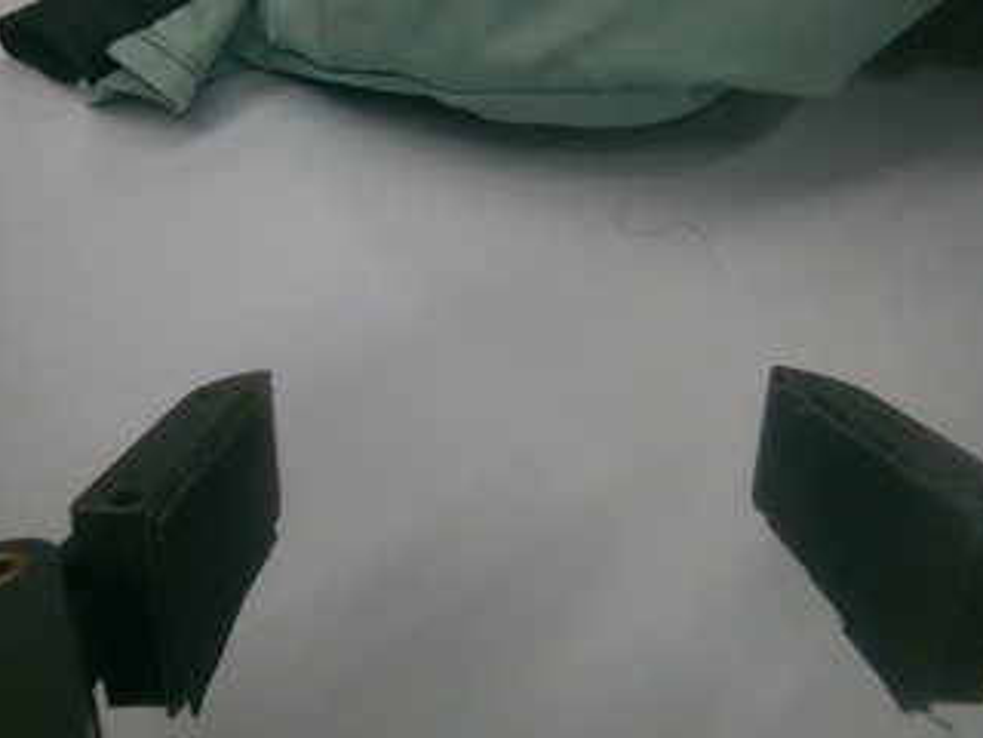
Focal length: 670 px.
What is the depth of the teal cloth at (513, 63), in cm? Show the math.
Physical span ≈ 22.4 cm
Opposite edges: (121, 63), (861, 63)
Apparent span = 861 − 121 = 740 px
Distance = focal length × physical span / apparent span = 670 × 22.4 / 740 = 20.3 cm
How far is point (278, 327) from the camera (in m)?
0.168
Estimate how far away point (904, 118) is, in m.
0.215
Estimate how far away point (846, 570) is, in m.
0.077
